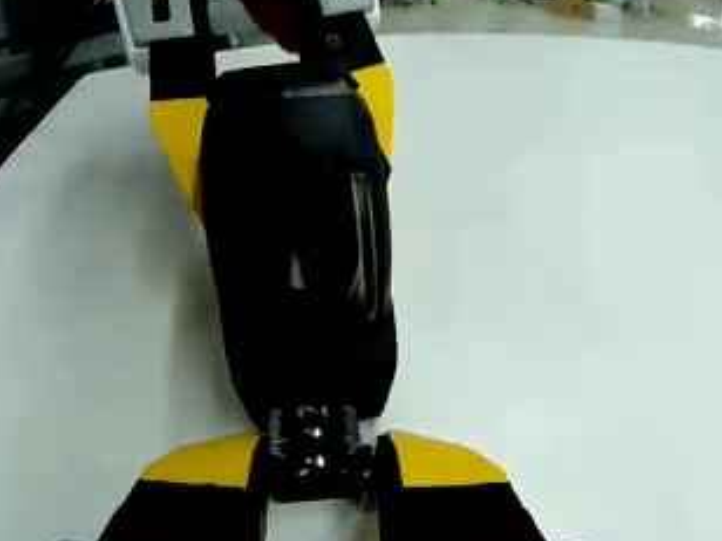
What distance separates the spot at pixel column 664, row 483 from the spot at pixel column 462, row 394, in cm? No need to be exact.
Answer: 7 cm
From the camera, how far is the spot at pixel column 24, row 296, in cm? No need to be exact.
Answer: 19 cm
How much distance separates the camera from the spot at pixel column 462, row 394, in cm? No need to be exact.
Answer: 16 cm
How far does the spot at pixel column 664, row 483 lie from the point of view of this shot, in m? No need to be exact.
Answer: 0.12 m
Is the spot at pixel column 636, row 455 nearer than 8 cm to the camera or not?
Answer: No
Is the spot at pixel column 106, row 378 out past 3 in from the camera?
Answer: Yes
